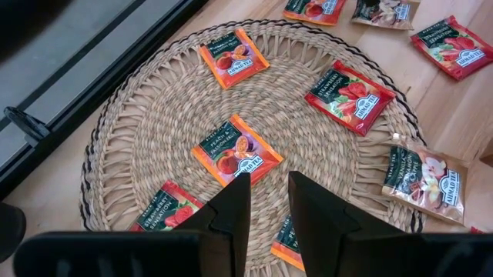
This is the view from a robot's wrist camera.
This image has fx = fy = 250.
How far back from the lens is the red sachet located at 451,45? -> Roughly 0.284 metres.
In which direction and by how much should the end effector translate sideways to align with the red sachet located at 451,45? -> My estimate is 0.223 metres right.
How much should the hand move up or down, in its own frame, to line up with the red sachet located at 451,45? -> Should be 0.062 metres up.
